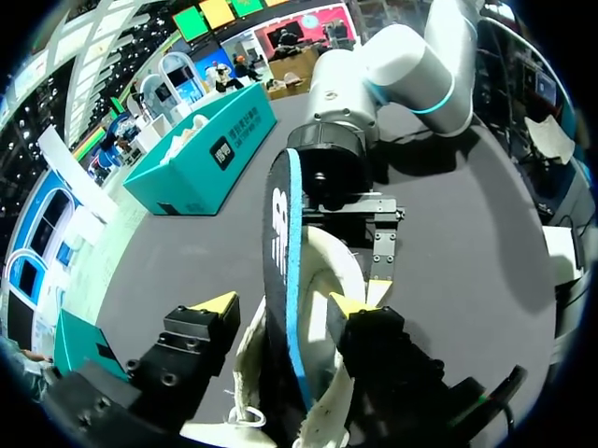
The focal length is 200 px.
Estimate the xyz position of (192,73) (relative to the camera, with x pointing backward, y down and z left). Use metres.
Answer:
(-4.143, -4.584, 3.053)

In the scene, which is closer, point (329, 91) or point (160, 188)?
point (329, 91)

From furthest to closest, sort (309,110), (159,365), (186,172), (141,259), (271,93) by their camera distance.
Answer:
(271,93) → (141,259) → (186,172) → (309,110) → (159,365)

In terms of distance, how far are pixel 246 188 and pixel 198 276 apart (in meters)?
0.194

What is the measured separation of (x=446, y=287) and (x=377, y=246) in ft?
0.355

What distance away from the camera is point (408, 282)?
0.603 feet

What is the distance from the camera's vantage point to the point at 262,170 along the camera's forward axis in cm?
40.4

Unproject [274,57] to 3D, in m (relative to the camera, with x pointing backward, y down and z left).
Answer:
(-2.044, -2.334, 0.251)

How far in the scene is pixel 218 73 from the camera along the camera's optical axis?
3.661 meters

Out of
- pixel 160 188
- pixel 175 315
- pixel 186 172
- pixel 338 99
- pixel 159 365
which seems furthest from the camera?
pixel 160 188

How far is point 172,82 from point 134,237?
241.79 inches

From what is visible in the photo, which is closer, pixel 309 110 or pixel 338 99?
pixel 338 99

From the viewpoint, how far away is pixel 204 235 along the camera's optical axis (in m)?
0.343

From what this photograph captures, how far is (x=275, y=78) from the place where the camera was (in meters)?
2.294

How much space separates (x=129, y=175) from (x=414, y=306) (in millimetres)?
666

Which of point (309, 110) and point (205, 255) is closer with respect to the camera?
point (309, 110)

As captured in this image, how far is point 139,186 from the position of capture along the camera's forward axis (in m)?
0.354

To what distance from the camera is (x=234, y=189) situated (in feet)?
1.302

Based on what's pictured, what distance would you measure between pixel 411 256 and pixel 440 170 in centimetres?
17.4

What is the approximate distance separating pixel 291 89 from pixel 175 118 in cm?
433.4

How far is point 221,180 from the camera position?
0.371 meters

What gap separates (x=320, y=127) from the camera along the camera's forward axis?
138mm

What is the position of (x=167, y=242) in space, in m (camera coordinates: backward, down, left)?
(-0.375, 0.042, 0.275)
